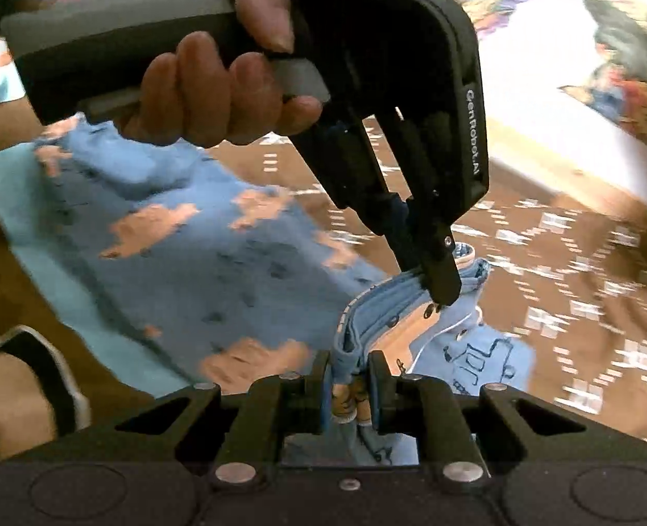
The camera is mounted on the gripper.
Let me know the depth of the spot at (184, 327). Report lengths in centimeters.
25.5
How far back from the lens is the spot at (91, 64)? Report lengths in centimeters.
9.5
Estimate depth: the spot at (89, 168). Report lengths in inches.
12.1
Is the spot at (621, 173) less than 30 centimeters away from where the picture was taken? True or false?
false
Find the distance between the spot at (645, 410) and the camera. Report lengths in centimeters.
21.6
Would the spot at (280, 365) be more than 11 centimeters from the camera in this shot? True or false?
true
